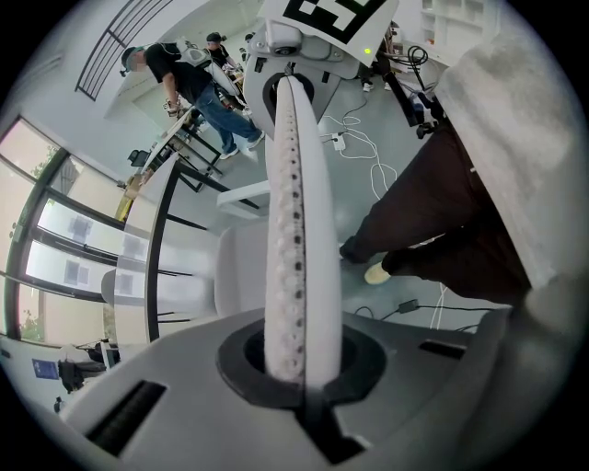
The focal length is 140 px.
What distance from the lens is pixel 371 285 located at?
0.751 m

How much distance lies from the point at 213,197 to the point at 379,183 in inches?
66.98

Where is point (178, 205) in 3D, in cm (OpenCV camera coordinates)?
(-178.2, -46.6, 175.6)

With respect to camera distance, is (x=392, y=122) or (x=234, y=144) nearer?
(x=392, y=122)

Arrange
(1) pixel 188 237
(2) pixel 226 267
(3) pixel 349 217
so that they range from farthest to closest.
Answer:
(1) pixel 188 237
(3) pixel 349 217
(2) pixel 226 267

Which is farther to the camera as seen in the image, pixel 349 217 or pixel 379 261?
pixel 349 217

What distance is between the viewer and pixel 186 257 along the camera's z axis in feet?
4.448

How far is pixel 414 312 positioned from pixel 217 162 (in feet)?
8.540

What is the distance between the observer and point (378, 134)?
1.025m

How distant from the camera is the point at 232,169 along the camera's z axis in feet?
5.017

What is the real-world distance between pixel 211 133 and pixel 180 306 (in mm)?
3512

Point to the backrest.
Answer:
(247, 267)

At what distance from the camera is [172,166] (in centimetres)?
48.1

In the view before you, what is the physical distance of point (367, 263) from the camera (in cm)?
79.7

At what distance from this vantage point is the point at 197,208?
1533mm

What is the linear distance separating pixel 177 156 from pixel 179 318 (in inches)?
63.50

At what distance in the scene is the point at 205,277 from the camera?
1186 mm

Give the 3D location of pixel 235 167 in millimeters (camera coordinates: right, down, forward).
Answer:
(-714, -829, 1522)
